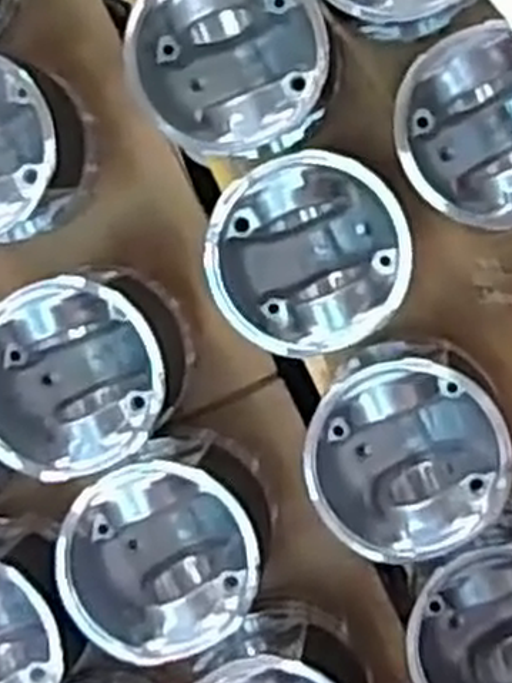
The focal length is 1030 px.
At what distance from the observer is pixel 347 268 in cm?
60.5

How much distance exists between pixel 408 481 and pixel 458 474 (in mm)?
30

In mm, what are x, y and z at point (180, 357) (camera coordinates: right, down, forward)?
(-45, 8, 640)

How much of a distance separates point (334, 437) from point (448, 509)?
7.8cm

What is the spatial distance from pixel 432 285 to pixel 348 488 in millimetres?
137

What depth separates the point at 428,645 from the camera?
0.626 metres

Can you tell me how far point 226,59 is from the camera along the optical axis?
61.8 centimetres

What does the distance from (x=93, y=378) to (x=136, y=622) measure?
5.67 inches

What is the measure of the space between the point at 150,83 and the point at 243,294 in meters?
0.133

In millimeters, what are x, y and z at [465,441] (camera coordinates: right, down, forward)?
(126, 59, 626)

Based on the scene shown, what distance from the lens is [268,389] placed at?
0.690 meters

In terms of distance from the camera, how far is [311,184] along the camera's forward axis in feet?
1.887

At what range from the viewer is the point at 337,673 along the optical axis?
658 millimetres

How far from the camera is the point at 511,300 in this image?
651 mm

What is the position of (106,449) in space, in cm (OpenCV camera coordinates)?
(-8.3, 5.9, 61.0)

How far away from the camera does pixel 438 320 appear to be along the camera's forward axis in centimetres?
65.5

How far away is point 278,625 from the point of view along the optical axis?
66.4 cm

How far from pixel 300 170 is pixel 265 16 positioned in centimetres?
11.0
